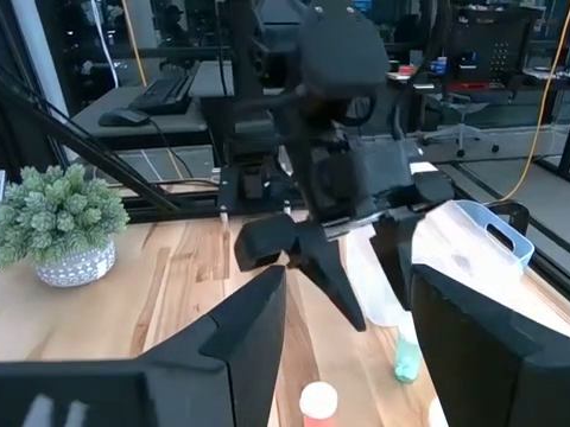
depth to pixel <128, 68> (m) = 3.4
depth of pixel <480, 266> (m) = 0.5
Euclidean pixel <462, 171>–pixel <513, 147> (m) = 0.8
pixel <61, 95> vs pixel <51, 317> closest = pixel <51, 317>
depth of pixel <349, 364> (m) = 0.4
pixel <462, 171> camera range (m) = 3.0
